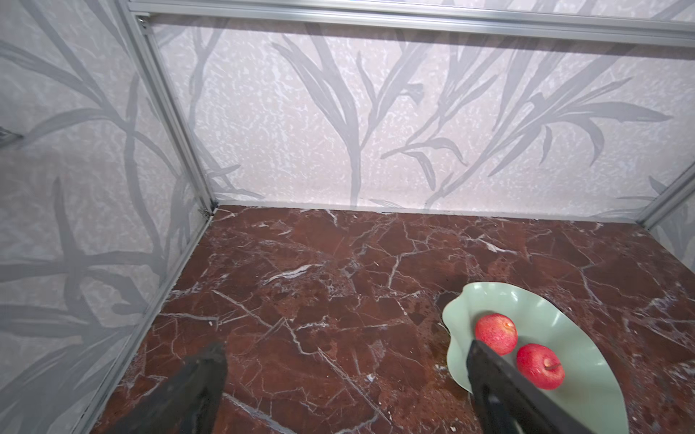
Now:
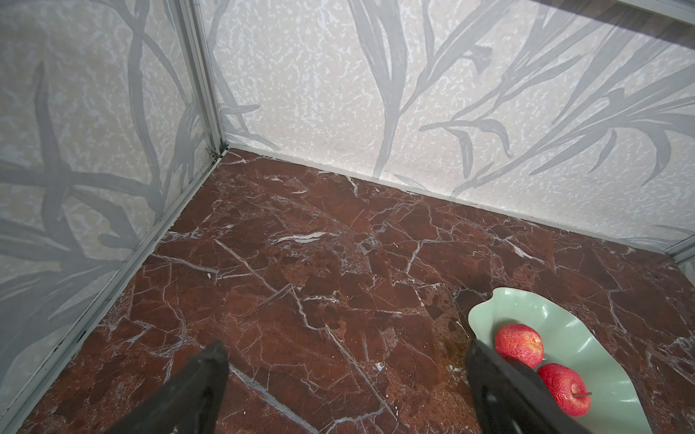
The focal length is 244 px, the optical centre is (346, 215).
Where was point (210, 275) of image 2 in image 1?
[211, 322]
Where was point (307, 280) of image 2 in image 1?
[298, 310]
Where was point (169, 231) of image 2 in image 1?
[173, 290]
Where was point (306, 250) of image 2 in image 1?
[295, 284]
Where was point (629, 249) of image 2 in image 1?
[597, 224]
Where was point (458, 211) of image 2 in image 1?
[431, 221]
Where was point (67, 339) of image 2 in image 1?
[92, 405]
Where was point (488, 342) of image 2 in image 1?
[468, 336]
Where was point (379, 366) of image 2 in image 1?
[370, 377]
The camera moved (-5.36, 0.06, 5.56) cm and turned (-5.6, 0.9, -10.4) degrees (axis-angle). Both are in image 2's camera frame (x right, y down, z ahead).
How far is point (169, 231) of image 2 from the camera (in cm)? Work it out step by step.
Same point in image 1: (173, 290)
Lens distortion: small
Corrected for the turn = (173, 290) rotated by (5.6, -0.9, 10.4) degrees = (162, 233)
Parallax in x = 162 - 169 = -7 px, too small to triangulate
Depth by eye ≈ 40.5 cm
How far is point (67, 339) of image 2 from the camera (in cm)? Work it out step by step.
Same point in image 1: (92, 405)
Lens distortion: small, but non-square pixels can throw off triangulation
Depth by eye ≈ 33.3 cm
